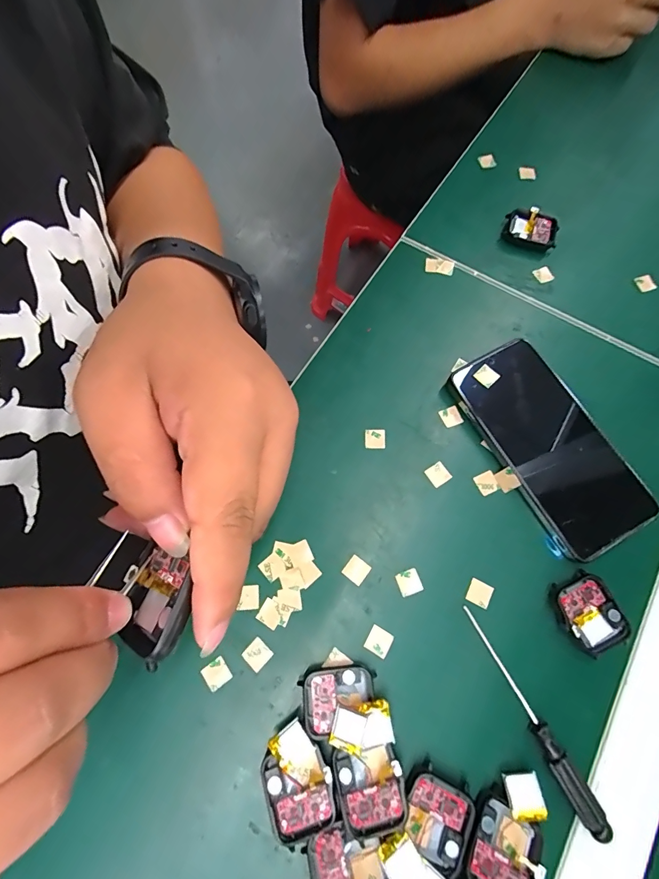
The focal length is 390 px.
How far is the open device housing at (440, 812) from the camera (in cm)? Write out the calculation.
Opposite edges: (420, 763), (459, 878)
Physical span across the view ≈ 6.8 cm
Span in pixels = √((459 - 420)² + (878 - 763)²) = 121 px
Depth = focal length × physical span / span in pixels = 390 × 6.8 / 121 = 21.9 cm
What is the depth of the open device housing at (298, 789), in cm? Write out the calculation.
Opposite edges: (284, 725), (314, 834)
Physical span across the view ≈ 6.6 cm
Span in pixels = √((314 - 284)² + (834 - 725)²) = 113 px
Depth = focal length × physical span / span in pixels = 390 × 6.6 / 113 = 22.8 cm
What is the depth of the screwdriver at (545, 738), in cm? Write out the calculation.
Opposite edges: (462, 608), (610, 841)
Physical span across the view ≈ 17.0 cm
Span in pixels = √((610 - 462)² + (841 - 608)²) = 276 px
Depth = focal length × physical span / span in pixels = 390 × 17.0 / 276 = 24.0 cm
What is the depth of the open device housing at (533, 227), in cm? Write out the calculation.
Opposite edges: (505, 218), (558, 231)
Physical span across the view ≈ 5.1 cm
Span in pixels = √((558 - 505)² + (231 - 218)²) = 55 px
Depth = focal length × physical span / span in pixels = 390 × 5.1 / 55 = 36.2 cm
